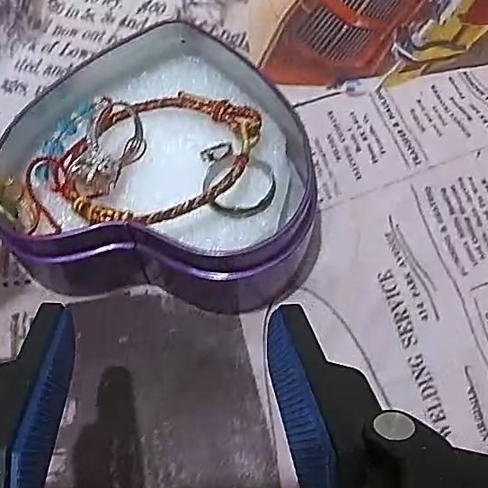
How broad is the purple heart-shaped jewelry box, in centimeters? Number only.
Answer: 9.5
If I'm looking through this camera, how far away is the purple heart-shaped jewelry box, in centimeters? Number only.
Answer: 15.9
